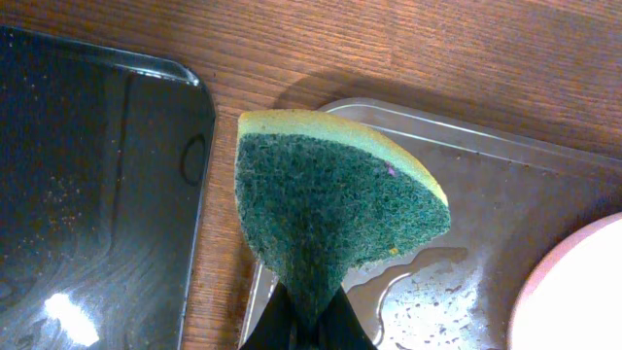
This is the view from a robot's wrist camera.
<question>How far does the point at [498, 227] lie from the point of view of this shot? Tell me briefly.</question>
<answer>Somewhere near 8.5 in.</answer>
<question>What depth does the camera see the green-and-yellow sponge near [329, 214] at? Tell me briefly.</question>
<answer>About 3.0 in from the camera.</answer>
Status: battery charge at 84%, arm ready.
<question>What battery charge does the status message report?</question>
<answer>84%</answer>
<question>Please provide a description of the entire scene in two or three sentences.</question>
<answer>A black gripper at the bottom of the view holds a sponge with a dark green face and a yellow edge. Beneath it, a grey tray with a patch of liquid rests on a brown wooden surface. A black tray is at the left, and part of a white object with a rounded edge is visible at the right.</answer>
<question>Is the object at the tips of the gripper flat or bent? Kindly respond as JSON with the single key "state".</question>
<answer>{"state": "bent"}</answer>
